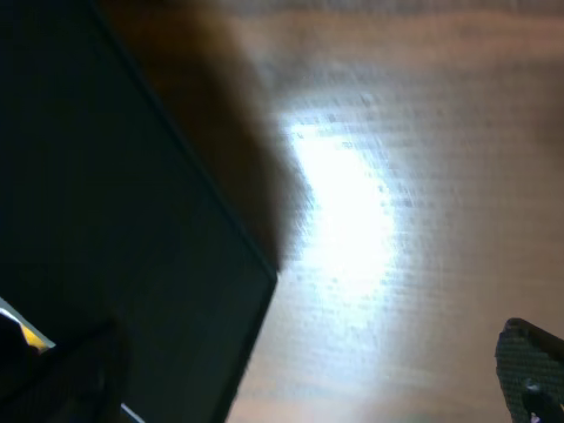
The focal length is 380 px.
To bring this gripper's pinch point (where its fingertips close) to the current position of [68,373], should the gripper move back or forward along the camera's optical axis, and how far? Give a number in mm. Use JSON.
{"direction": "back", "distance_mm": 17}

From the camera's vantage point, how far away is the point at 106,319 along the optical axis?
0.104 m

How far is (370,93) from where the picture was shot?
11.3 centimetres

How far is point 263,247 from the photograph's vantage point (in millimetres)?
163

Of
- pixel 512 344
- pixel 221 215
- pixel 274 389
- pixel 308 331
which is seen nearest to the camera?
pixel 512 344

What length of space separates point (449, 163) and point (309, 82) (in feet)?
0.168

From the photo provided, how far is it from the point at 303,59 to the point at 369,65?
2.0cm

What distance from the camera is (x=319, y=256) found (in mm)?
157

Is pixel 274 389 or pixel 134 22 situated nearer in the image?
pixel 134 22

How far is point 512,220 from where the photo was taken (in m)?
0.123

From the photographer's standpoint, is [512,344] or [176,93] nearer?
[512,344]

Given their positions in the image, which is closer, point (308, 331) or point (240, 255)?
point (240, 255)

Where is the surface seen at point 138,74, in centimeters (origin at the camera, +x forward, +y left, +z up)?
(12.6, 4.6, 4.4)

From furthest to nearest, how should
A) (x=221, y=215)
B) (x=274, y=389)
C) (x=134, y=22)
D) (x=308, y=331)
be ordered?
(x=274, y=389) > (x=308, y=331) > (x=221, y=215) > (x=134, y=22)

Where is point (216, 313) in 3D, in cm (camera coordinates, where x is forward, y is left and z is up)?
(13.7, 2.3, -3.6)

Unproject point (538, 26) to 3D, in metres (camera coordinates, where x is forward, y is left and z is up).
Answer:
(0.091, -0.065, 0.047)

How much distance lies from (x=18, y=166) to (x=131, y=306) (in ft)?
0.149

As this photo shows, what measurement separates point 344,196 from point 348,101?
3.5 cm

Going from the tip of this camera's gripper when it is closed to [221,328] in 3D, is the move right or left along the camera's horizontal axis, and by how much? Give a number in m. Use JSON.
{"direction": "left", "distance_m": 0.028}

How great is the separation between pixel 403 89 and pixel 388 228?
0.052 metres

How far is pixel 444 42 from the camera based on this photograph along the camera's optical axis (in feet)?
0.325

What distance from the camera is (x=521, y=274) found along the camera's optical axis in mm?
135

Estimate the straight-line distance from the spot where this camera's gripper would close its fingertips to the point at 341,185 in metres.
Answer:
0.061

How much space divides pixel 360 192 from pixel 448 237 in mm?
37

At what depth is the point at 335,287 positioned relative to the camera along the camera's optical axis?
165 millimetres

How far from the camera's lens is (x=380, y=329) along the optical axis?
0.173 metres

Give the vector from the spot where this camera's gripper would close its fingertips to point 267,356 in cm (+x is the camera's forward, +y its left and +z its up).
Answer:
(11.6, 1.5, -4.5)
